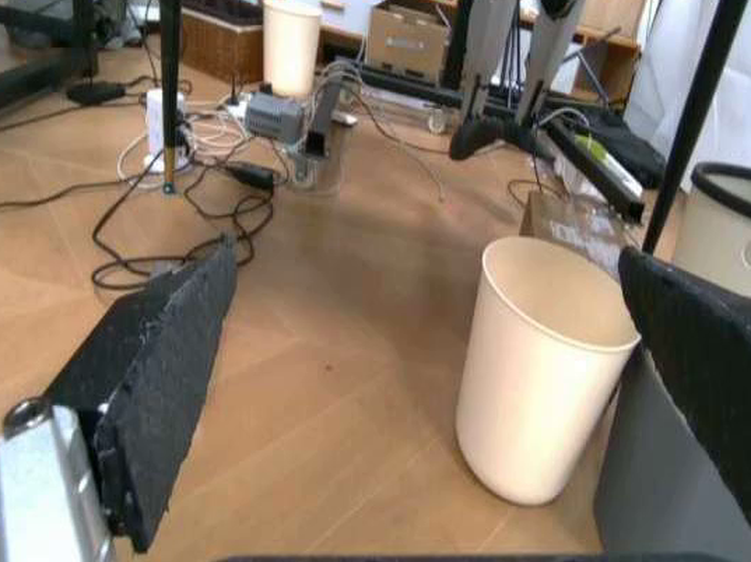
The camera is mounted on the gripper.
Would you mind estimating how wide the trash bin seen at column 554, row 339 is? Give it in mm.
196 millimetres.
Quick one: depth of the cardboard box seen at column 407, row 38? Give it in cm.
206.4 centimetres.
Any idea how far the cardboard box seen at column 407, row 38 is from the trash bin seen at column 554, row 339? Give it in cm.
171.5 centimetres.
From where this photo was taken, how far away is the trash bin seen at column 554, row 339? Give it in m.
0.550 metres.
